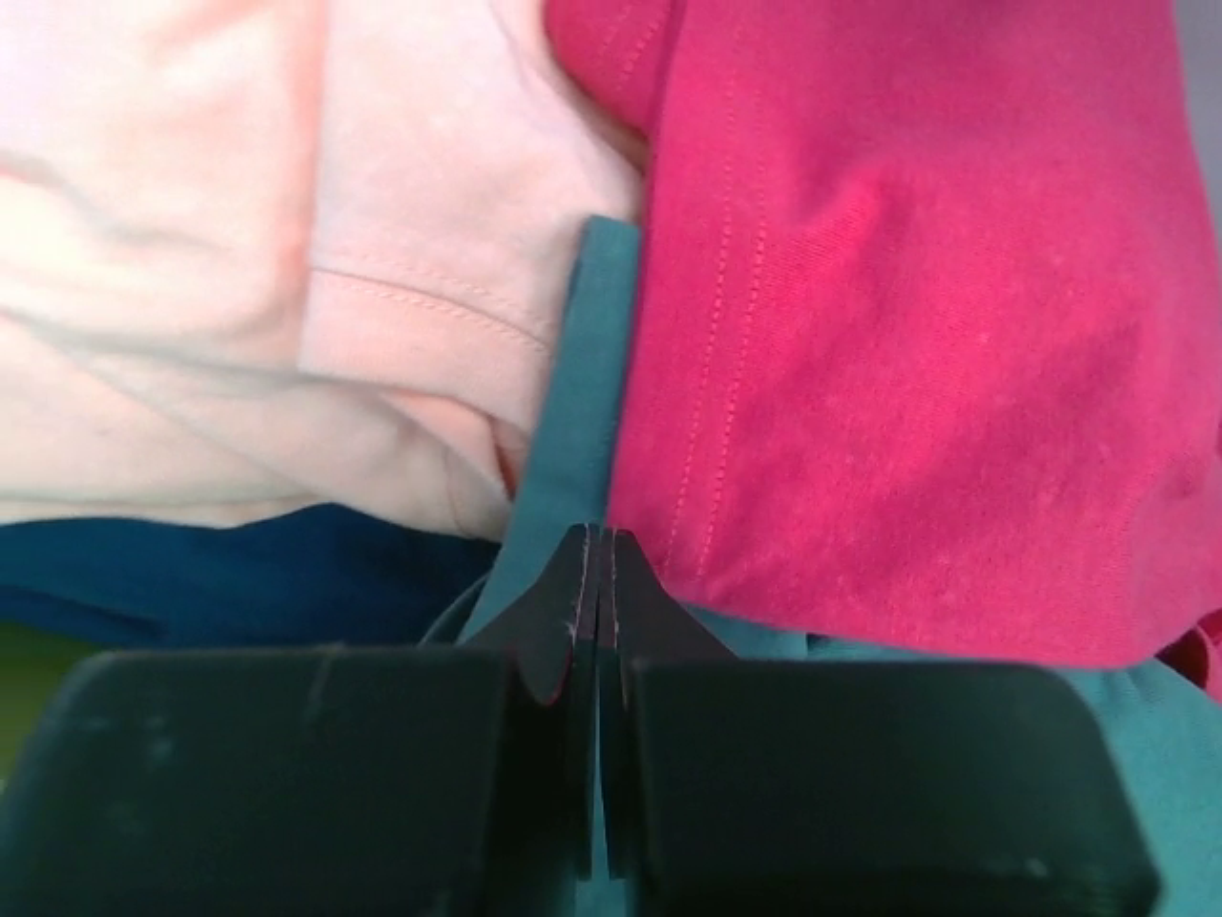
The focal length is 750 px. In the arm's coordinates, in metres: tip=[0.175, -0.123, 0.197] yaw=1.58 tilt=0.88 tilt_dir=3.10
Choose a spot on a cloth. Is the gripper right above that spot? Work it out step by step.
Cloth: pixel (291, 218)
Going straight down, the gripper lands at: (599, 547)
Offset right in the image ≈ -0.058 m
Offset up in the image ≈ 0.062 m
Image right, in the arm's axes = (cos(yaw), sin(yaw)) = (cos(1.58), sin(1.58)) = (-0.009, 1.000)
Image up, in the arm's axes = (-sin(yaw), cos(yaw)) = (-1.000, -0.009)
Move = offset right × image right + offset up × image up = -0.058 × (-0.009, 1.000) + 0.062 × (-1.000, -0.009) = (-0.061, -0.059) m
Target = tip + move = (0.175, -0.123) + (-0.061, -0.059) = (0.114, -0.182) m
Distance to move = √((-0.061)² + (-0.059)²) = 0.085 m
Lined up (within 0.02 m)? 0.085 ≥ 0.02, so no
